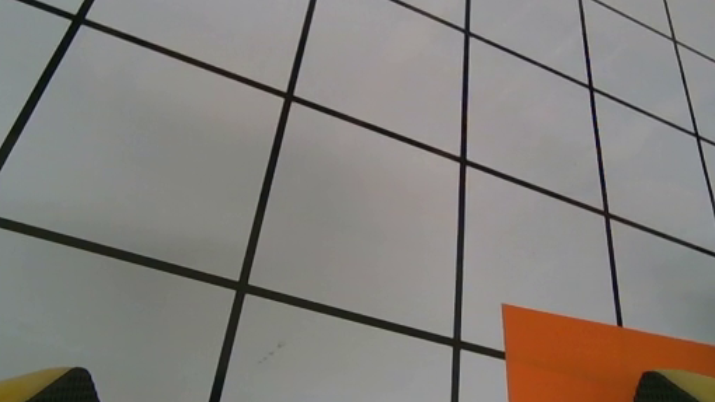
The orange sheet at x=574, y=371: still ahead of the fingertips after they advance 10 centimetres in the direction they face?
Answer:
Yes.
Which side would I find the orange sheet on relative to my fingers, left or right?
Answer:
Right.
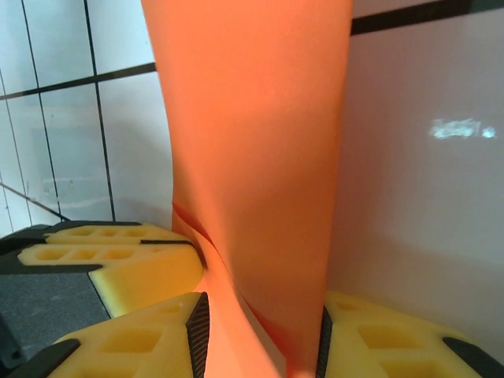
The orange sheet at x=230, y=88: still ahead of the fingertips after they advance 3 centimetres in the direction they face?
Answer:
No.
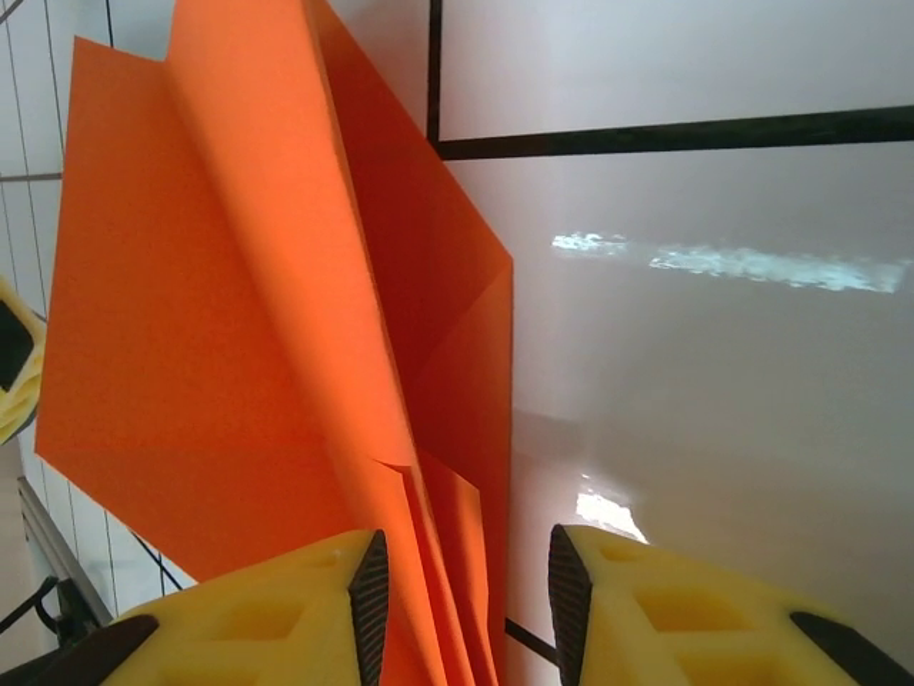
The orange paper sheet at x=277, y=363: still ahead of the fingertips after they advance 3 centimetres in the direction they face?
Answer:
Yes.
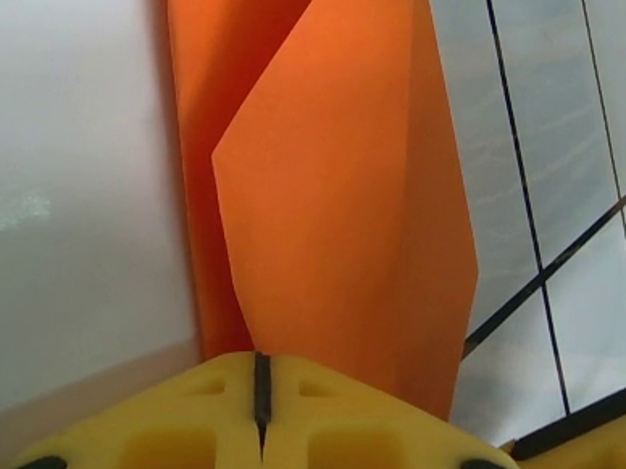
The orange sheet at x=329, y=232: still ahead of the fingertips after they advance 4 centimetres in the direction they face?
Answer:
No.
